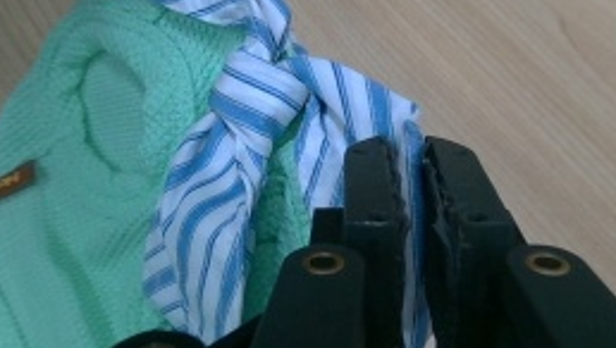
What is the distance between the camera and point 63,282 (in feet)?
0.580

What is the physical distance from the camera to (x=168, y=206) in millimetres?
110

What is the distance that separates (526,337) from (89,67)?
151 millimetres

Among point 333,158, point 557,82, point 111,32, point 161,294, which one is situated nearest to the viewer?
point 333,158

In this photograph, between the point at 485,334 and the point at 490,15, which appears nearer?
the point at 485,334

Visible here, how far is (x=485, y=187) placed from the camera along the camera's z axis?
0.262 feet

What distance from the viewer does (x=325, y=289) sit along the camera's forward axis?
0.213ft

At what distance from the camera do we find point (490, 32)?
200mm

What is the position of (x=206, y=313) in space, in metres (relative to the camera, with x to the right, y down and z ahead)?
(-0.019, 0.026, 0.102)

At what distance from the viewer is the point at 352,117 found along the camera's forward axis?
0.314 feet

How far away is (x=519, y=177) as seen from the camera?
176 mm

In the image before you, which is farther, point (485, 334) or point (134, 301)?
point (134, 301)

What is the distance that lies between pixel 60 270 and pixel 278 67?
0.388ft

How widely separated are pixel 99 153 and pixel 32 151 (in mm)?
37

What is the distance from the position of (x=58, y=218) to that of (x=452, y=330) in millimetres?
149

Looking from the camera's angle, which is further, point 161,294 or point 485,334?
point 161,294

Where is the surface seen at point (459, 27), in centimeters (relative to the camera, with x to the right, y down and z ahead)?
(6.1, -5.9, 20.2)

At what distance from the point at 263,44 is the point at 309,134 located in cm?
2.1

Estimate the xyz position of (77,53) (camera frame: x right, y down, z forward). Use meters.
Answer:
(-0.070, -0.037, 0.164)

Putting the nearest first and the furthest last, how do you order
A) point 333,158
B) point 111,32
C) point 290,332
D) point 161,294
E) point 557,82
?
point 290,332 < point 333,158 < point 161,294 < point 111,32 < point 557,82

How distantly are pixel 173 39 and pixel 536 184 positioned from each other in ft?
0.415

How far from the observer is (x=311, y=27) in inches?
8.23

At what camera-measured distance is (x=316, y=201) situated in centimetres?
9.7
